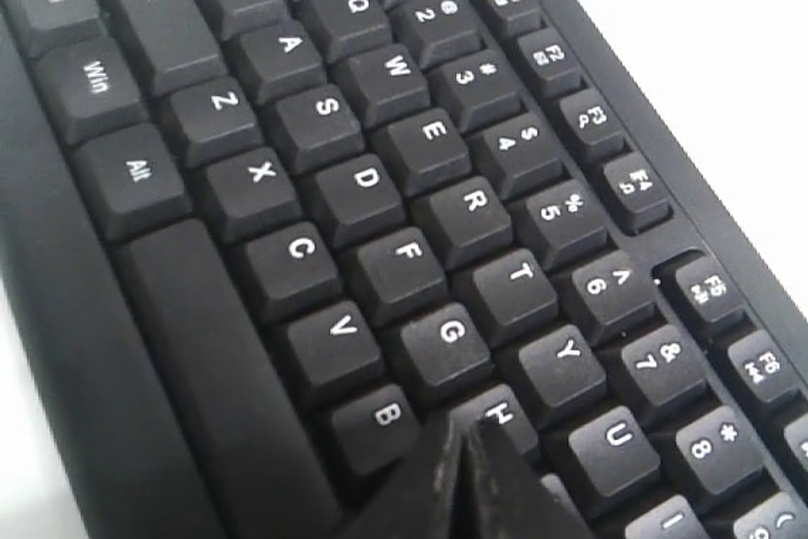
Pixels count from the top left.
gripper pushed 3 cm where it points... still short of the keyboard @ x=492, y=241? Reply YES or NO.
YES

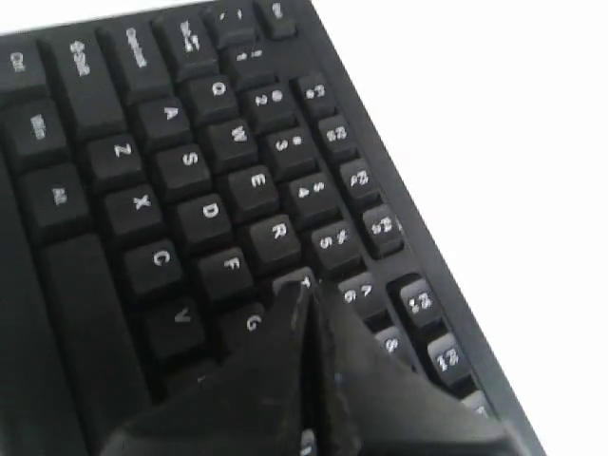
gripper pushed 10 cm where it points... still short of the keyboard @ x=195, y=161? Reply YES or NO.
NO

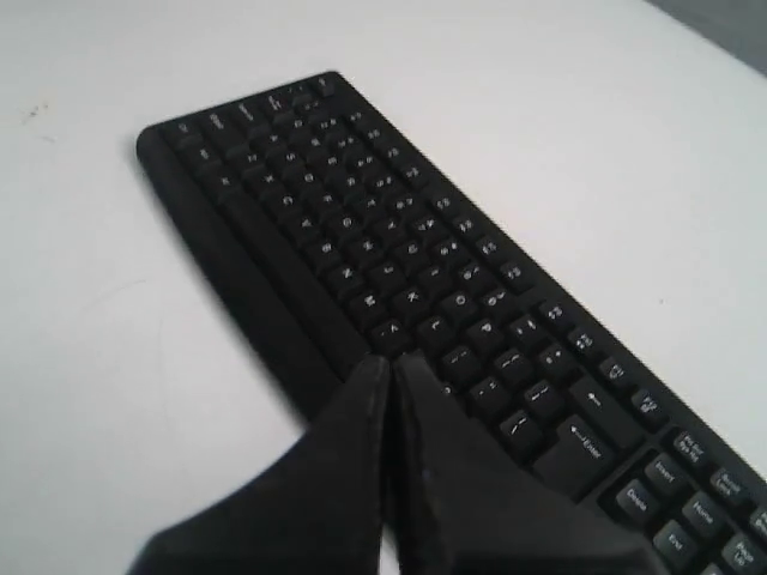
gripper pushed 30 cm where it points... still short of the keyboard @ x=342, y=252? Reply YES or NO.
NO

